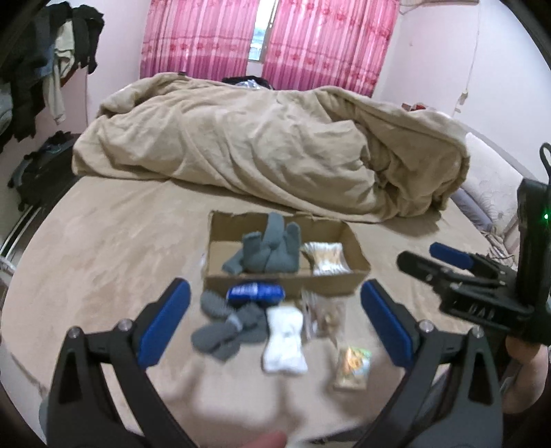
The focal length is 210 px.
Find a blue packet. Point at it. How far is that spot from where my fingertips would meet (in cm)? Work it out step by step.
Where the fingertips would meet: at (273, 278), depth ≈ 13.1 cm
Blue packet: at (254, 293), depth ≈ 25.0 cm
Ahead = object depth − fingertip depth = 25.0 − 13.1 = 11.9 cm
Right of the fingertips ≈ -2.3 cm
Down from the fingertips ≈ 5.2 cm
Total distance = √(ahead² + right² + down²) = √(11.9² + (-2.3)² + 5.2²) = 13.2 cm
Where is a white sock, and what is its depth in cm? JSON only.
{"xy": [284, 339], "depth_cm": 23.5}
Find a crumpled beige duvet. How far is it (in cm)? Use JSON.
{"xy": [268, 145], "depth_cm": 44.4}
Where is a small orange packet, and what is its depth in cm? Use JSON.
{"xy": [353, 367], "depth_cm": 22.5}
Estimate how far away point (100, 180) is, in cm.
42.0
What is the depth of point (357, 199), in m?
0.488
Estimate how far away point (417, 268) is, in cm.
13.7
